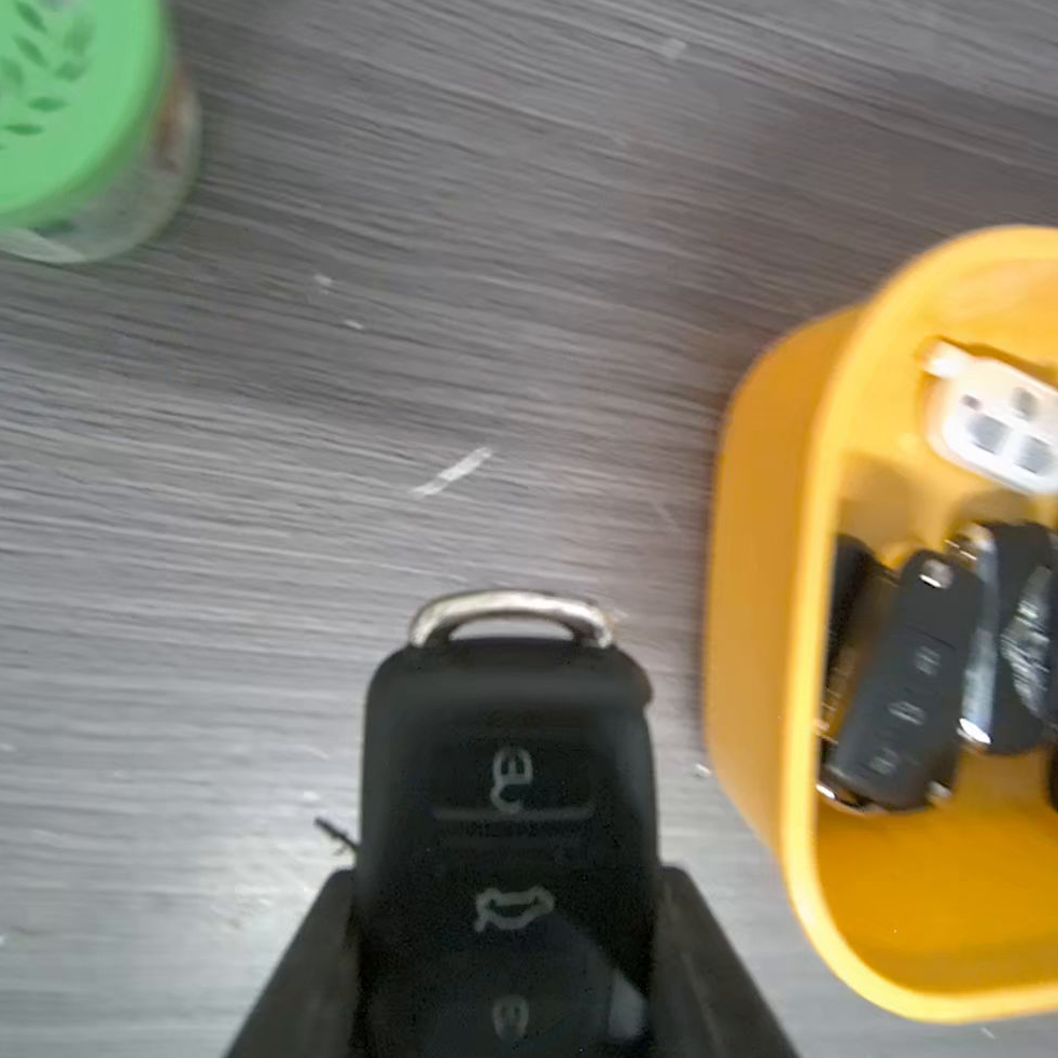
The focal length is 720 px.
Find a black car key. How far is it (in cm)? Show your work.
Pixel: (896, 686)
Opposite edges: (879, 810), (915, 554)
Size in pixels = √((915 - 879)² + (810 - 554)²) = 259 px
Actual size ≈ 6.2 cm
Distance = focal length × actual size / size in pixels = 720 × 6.2 / 259 = 17.2 cm
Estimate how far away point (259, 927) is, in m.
0.19
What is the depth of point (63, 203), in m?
0.13
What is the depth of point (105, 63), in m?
0.12
